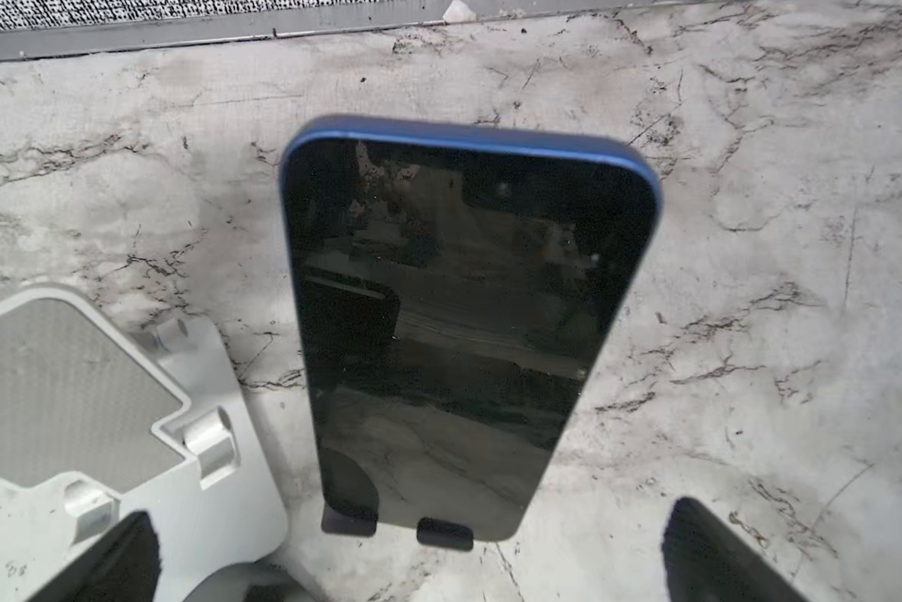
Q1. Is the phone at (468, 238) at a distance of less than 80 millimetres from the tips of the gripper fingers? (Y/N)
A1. Y.

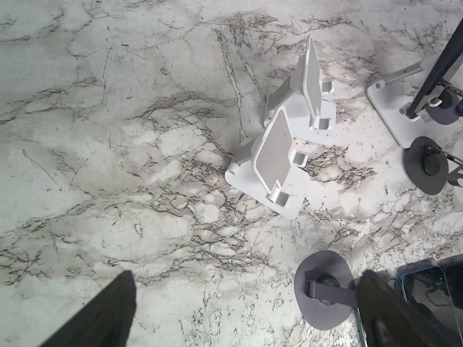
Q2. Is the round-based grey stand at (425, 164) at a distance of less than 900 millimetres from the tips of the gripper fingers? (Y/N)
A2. Y.

